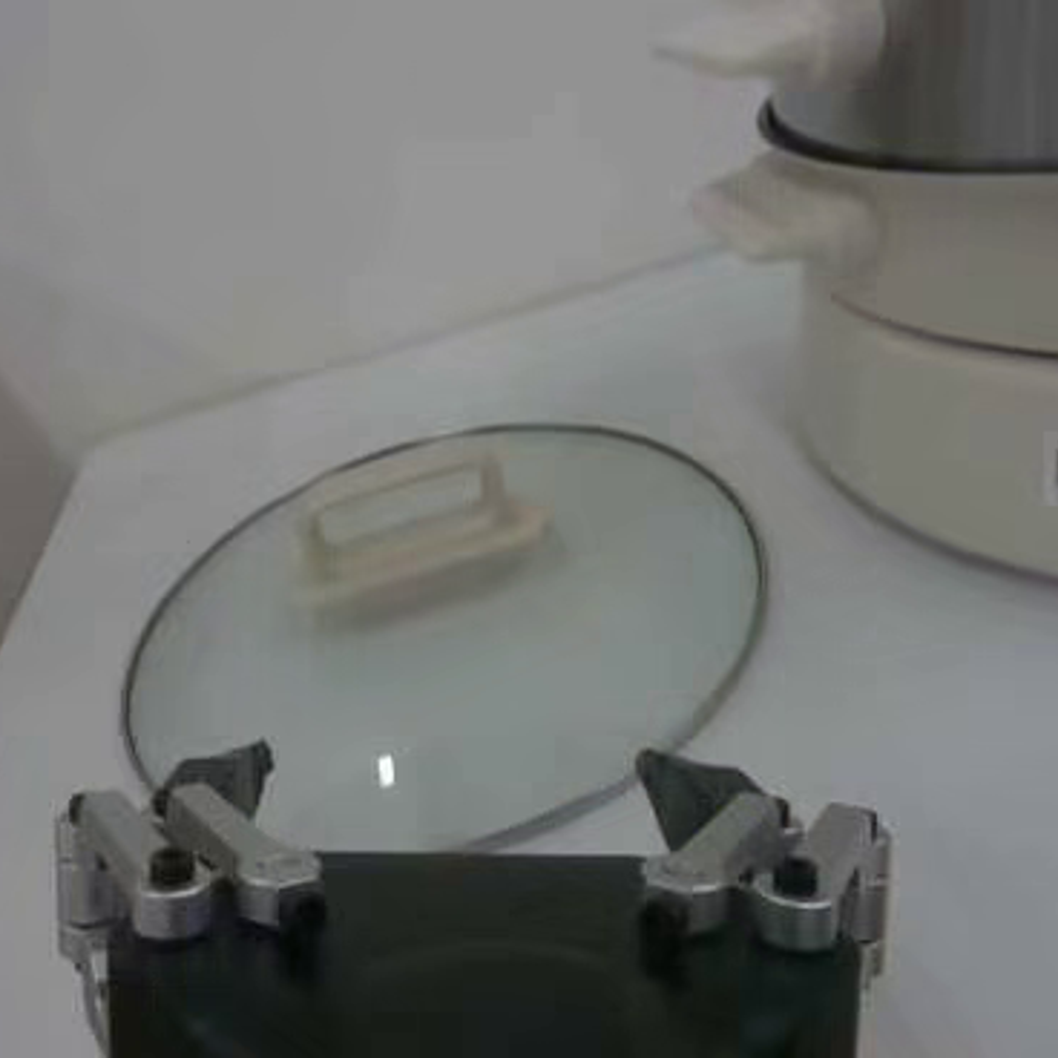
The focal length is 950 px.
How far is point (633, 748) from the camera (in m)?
0.32
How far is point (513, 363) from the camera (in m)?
0.60
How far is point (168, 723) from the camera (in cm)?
40.2
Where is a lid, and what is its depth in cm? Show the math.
Location: (470, 622)
Opposite edges: (124, 709), (764, 581)
Span in pixels = sqrt((764 - 124)^2 + (709 - 581)^2) = 653 px
True span ≈ 27.5 cm
Distance = focal length * true span / span in pixels = 950 * 27.5 / 653 = 40.0 cm
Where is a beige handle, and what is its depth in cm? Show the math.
Location: (363, 567)
Opposite edges: (303, 556), (504, 486)
Span in pixels = sqrt((504 - 303)^2 + (556 - 486)^2) = 213 px
True span ≈ 8.9 cm
Distance = focal length * true span / span in pixels = 950 * 8.9 / 213 = 39.7 cm
